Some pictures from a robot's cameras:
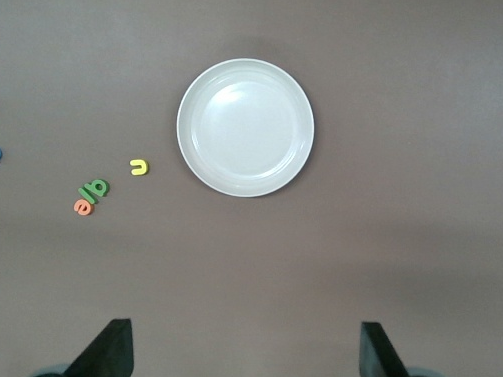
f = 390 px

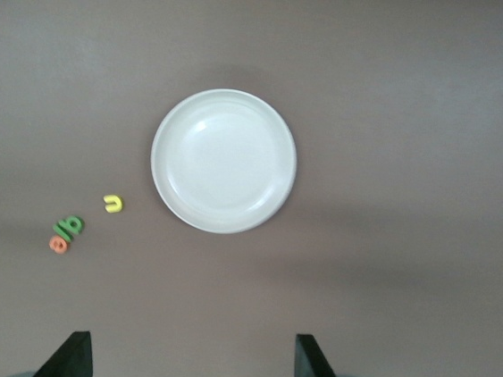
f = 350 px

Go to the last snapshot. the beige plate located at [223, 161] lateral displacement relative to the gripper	Right 2.0 cm.
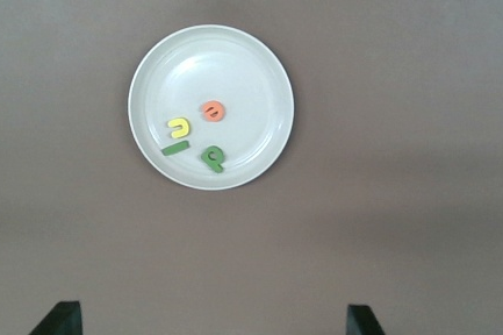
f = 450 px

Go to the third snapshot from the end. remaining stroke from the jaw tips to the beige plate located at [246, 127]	43.1 cm.
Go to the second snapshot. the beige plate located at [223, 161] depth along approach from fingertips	34.7 cm.
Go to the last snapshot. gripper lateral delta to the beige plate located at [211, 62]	Left 2.9 cm.
